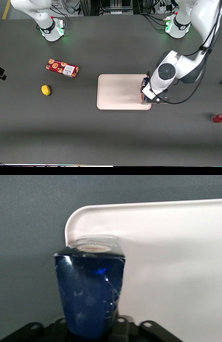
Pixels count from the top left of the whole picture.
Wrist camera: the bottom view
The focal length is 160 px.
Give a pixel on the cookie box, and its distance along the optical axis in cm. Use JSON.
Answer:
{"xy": [90, 290], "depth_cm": 8.3}

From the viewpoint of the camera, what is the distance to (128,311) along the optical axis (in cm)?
18.5

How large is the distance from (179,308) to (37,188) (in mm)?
212

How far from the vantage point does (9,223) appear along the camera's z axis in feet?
0.550

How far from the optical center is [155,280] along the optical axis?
18.0 cm

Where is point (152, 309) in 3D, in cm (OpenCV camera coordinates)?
(4.9, 6.0, 18.7)

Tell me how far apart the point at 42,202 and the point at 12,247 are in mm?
61

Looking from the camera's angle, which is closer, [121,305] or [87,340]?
[87,340]

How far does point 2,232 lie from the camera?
16.9 cm

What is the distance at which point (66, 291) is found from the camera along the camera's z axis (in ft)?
0.272

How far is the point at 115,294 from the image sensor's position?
0.285ft

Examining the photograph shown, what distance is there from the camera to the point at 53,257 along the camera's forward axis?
17.5 centimetres

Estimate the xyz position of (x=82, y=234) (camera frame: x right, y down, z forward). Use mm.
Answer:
(-31, -26, 167)

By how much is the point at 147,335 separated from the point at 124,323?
0.017 m

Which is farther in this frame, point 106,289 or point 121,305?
point 121,305

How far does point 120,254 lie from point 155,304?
8.2 cm

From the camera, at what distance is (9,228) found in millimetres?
168
